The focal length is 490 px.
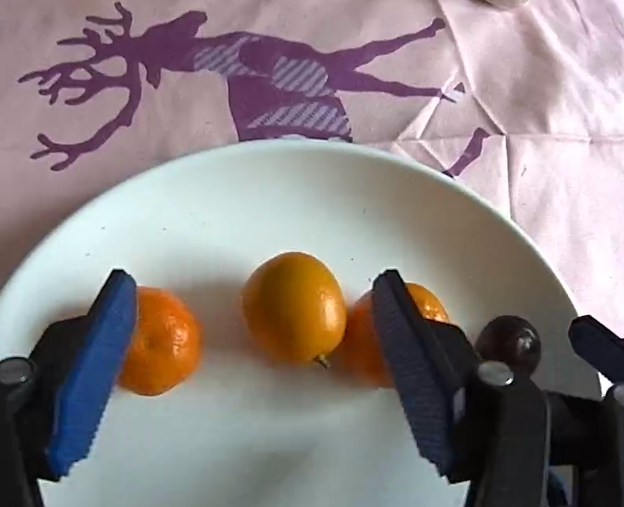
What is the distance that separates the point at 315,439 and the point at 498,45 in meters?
0.256

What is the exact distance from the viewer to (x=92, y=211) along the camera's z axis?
0.532ft

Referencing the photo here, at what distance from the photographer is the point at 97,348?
0.086 meters

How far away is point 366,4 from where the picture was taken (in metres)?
0.266

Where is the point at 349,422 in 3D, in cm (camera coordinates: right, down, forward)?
(1.6, 6.8, 18.8)

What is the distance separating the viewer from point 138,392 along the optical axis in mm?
161

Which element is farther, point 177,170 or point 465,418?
point 177,170

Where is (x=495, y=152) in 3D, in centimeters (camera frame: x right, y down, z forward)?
(9.7, -4.9, 23.9)

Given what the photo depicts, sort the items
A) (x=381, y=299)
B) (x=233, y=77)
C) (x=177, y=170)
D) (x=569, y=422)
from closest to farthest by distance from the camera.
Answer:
(x=569, y=422), (x=381, y=299), (x=177, y=170), (x=233, y=77)

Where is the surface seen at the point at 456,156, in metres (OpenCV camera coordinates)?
(0.073, -0.046, 0.233)

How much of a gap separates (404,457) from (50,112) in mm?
223

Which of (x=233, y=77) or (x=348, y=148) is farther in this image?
(x=233, y=77)

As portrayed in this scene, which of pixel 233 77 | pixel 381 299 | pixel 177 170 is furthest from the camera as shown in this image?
pixel 233 77

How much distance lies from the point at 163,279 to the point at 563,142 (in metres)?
0.229

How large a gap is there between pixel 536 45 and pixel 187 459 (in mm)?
315

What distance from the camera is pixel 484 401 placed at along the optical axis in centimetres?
8.1

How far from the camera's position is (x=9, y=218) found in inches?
7.17

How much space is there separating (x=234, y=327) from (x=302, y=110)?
0.360 ft

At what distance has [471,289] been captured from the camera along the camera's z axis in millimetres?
205

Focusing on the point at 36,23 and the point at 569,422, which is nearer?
the point at 569,422

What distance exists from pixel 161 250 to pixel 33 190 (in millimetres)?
70

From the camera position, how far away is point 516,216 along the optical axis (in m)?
0.236

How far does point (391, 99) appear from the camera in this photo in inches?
9.54
